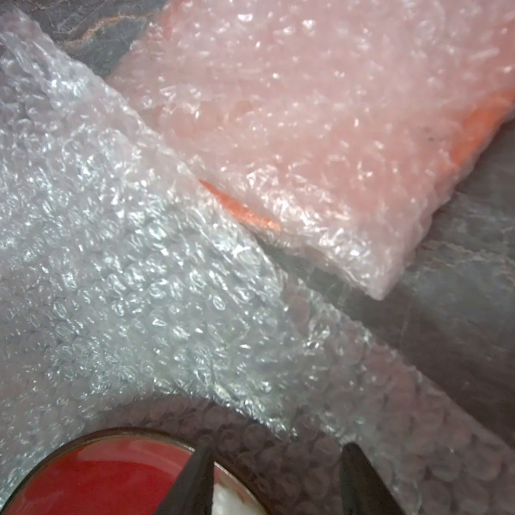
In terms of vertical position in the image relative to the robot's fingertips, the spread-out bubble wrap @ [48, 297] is further up.
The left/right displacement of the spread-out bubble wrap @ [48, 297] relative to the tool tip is 120 mm to the left.
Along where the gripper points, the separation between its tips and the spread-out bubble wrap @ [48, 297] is 86 mm.
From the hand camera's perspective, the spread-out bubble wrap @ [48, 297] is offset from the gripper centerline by 5 mm up.
